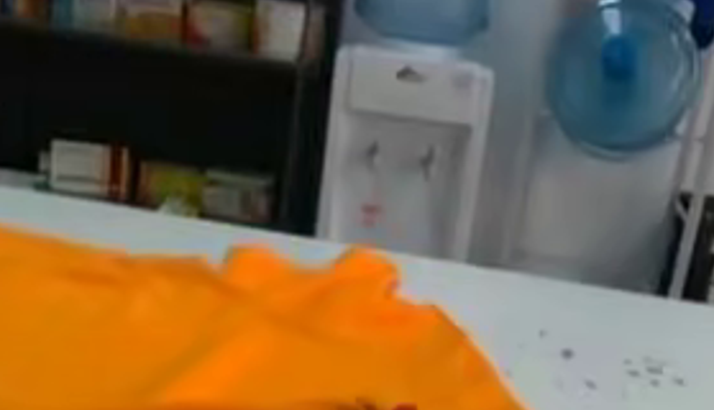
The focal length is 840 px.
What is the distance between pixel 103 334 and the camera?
0.470 m

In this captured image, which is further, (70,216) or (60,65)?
(60,65)

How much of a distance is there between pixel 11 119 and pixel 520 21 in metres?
1.228

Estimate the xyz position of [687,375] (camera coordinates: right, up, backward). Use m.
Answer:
(0.210, -0.109, -0.532)

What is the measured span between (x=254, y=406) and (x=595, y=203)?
163.4cm

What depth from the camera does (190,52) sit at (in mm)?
1716

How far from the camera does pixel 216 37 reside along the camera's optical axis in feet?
6.081

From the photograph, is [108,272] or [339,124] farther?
[339,124]

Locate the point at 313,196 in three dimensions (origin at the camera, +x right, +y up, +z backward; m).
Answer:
(-0.101, 0.019, -1.934)

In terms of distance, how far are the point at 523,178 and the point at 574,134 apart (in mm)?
333

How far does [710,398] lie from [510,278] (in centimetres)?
19.9

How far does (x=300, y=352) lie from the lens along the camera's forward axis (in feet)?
1.575

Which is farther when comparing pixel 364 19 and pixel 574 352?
pixel 364 19

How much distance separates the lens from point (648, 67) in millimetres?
1425

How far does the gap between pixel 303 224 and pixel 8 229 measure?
130.8cm

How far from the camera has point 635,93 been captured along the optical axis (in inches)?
57.18

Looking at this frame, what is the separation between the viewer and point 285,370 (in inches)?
17.97

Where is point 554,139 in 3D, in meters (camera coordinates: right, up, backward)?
(0.441, 0.145, -1.895)

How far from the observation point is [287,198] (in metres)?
1.757

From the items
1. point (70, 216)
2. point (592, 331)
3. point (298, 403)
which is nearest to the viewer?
point (298, 403)

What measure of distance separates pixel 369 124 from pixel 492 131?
1.235 feet

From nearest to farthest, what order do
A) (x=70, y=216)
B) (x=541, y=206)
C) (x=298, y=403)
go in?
(x=298, y=403), (x=70, y=216), (x=541, y=206)

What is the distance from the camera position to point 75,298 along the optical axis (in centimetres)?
51.2
